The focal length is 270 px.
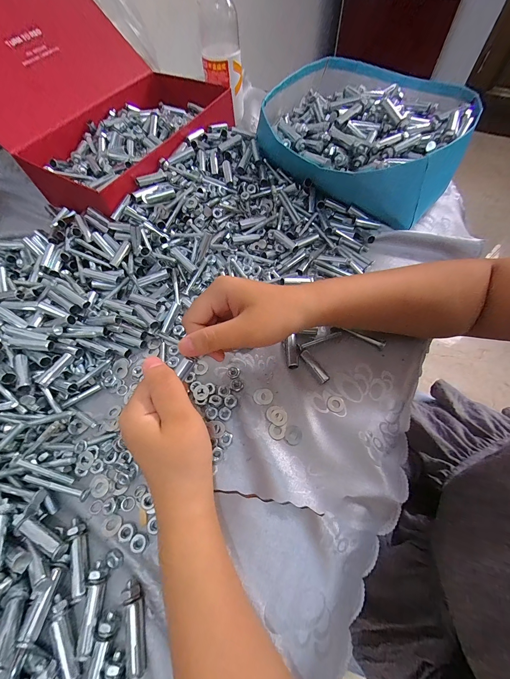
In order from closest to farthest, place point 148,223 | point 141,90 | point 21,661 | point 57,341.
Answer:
point 21,661
point 57,341
point 148,223
point 141,90

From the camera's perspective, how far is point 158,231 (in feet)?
1.174

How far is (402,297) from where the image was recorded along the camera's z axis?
245mm

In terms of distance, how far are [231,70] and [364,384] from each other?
55.4cm

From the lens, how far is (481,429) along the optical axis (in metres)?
0.378

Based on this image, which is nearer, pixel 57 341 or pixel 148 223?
pixel 57 341

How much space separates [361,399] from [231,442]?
14.0 cm

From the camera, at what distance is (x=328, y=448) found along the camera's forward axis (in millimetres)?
255

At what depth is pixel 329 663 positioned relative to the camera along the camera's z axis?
0.198 meters

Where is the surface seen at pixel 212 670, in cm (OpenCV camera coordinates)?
(-2.4, 18.6, 14.9)

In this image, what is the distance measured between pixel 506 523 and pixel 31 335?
48.7 centimetres

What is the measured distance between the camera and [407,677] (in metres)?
0.299

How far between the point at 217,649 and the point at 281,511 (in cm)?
9.5

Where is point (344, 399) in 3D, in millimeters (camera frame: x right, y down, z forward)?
(93, 63, 276)

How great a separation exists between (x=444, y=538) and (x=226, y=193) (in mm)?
495

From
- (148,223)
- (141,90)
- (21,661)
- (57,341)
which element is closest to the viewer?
(21,661)

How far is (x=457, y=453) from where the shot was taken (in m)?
0.354

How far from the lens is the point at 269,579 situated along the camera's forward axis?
0.213 m

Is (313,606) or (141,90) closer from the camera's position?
(313,606)

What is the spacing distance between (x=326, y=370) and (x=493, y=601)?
0.227m

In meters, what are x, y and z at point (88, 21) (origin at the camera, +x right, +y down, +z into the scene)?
(-0.281, -0.538, 0.449)

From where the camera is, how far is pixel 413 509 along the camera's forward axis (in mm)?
353

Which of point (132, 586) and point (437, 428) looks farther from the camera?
point (437, 428)
